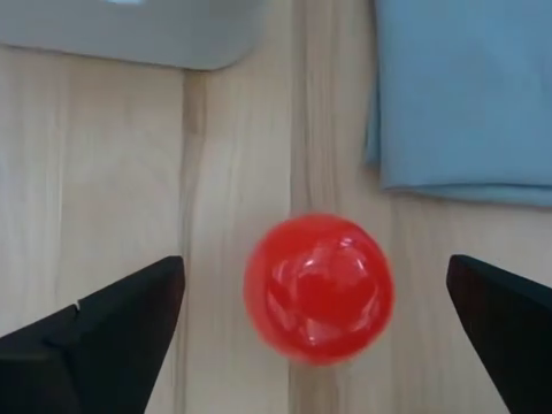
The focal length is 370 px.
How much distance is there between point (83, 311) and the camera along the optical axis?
7.2 centimetres

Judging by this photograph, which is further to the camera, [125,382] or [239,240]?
[239,240]

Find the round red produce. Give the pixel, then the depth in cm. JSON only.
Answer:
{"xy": [316, 285], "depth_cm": 12.6}

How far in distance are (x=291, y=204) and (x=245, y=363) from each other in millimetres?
70

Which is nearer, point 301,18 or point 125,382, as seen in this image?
point 125,382

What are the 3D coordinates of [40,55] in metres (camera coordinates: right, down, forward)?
(-0.098, -0.063, 0.157)

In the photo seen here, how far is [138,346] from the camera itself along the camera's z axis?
0.268ft

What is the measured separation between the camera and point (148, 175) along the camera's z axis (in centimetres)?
15.8

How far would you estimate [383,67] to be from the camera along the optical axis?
16.6 cm

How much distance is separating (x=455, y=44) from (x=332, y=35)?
0.06 meters

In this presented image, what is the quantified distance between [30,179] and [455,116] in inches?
7.14

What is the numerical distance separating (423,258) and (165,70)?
143 millimetres

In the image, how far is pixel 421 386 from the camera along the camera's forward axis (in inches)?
6.33

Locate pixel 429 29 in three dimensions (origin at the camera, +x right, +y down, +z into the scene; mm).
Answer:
(70, -81, 168)

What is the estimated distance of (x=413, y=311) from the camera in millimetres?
164

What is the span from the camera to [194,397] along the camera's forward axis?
0.492ft

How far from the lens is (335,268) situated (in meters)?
0.13

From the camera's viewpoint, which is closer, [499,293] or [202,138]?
[499,293]
